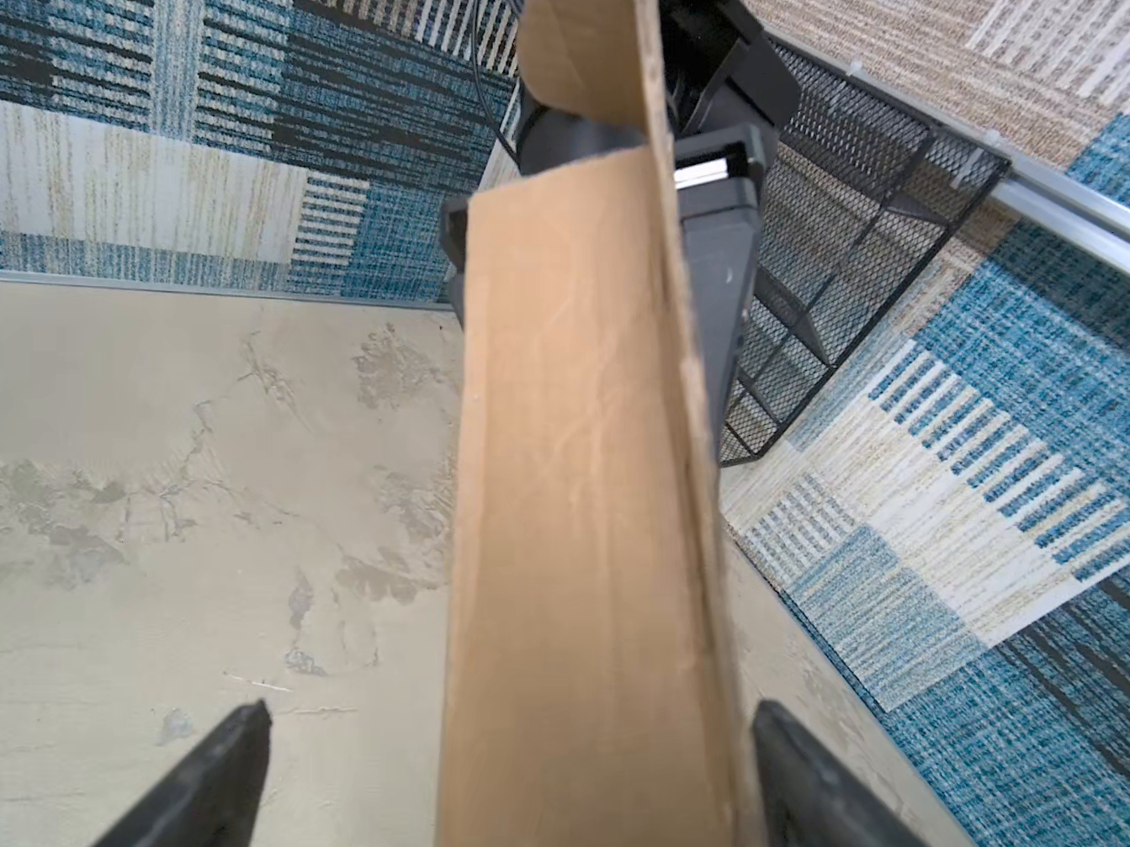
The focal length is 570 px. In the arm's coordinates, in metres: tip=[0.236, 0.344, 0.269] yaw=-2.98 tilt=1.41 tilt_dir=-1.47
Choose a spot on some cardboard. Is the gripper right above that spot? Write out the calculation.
Cardboard: pixel (596, 806)
Going straight down, the gripper lands at: (499, 743)
Gap right in the image ≈ 0.011 m
Gap up in the image ≈ -0.011 m
Image right, in the arm's axes = (cos(yaw), sin(yaw)) = (cos(-2.98), sin(-2.98)) = (-0.987, -0.161)
Image up, in the arm's axes = (-sin(yaw), cos(yaw)) = (0.161, -0.987)
Move = gap right × image right + gap up × image up = 0.011 × (-0.987, -0.161) + (-0.011) × (0.161, -0.987) = (-0.013, 0.009) m
Target = tip + move = (0.236, 0.344) + (-0.013, 0.009) = (0.223, 0.353) m
Distance to move = √((-0.013)² + 0.009²) = 0.016 m
Lined up (within 0.02 m)? 0.016 < 0.02, so yes
